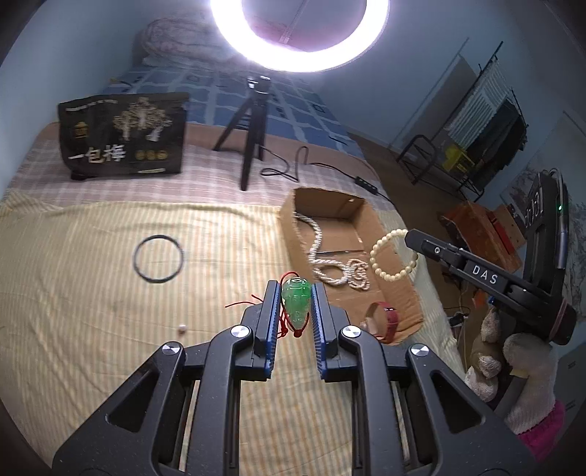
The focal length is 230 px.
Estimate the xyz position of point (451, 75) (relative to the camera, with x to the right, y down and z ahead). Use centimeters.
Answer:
(149.7, -147.5, 135.8)

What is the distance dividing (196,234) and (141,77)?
0.82m

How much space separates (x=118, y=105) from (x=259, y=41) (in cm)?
22.7

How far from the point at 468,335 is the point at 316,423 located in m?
1.22

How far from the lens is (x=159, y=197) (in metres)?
0.32

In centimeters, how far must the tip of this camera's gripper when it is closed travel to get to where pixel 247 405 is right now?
18.1

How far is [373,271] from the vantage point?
0.39 metres

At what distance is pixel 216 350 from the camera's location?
0.07 meters

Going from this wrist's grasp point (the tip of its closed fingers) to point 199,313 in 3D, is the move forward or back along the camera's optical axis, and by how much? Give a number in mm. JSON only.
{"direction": "forward", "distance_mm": 110}

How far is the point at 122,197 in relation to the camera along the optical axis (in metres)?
0.28

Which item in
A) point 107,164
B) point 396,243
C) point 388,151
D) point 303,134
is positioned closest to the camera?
point 107,164

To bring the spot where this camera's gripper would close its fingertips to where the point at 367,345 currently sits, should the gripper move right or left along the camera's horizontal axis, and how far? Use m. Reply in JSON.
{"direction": "right", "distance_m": 0.027}

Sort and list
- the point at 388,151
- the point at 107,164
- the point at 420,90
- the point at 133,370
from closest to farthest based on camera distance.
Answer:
the point at 133,370 < the point at 107,164 < the point at 420,90 < the point at 388,151

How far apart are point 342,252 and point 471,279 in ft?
0.90

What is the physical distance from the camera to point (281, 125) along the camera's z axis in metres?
0.67

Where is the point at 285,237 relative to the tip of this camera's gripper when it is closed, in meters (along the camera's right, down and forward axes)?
(-0.011, -0.025, 0.214)

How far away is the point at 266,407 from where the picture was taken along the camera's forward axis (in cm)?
20.1

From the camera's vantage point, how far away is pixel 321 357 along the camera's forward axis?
7.0cm

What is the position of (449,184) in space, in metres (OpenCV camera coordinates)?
(2.029, -0.604, 2.395)

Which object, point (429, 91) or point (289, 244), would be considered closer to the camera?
point (289, 244)

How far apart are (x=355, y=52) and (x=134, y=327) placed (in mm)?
493

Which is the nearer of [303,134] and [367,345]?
[367,345]

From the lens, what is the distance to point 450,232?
4.817 ft

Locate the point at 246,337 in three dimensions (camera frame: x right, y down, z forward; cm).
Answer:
(-1.7, 3.9, 7.5)

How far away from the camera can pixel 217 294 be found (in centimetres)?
26.5

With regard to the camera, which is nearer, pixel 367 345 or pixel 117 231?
pixel 367 345

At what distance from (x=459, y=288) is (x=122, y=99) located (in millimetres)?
1646
